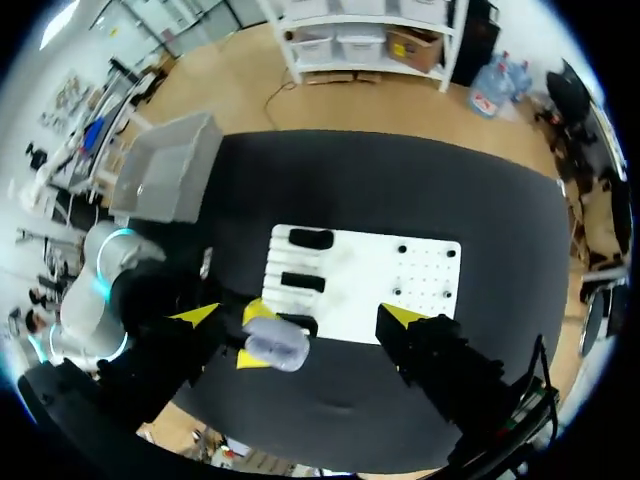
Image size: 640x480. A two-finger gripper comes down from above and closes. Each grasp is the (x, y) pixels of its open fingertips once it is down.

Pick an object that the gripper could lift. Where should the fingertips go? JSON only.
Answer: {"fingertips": [[311, 257], [315, 225]]}

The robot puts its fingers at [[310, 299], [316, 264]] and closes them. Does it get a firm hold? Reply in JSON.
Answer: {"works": true}

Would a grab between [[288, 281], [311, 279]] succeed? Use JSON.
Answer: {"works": false, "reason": "too_narrow"}

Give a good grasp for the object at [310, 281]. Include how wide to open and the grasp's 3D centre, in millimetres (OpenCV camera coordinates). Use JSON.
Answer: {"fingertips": [[304, 295], [308, 267]], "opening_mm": 41, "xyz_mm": [-2, 69, 297]}

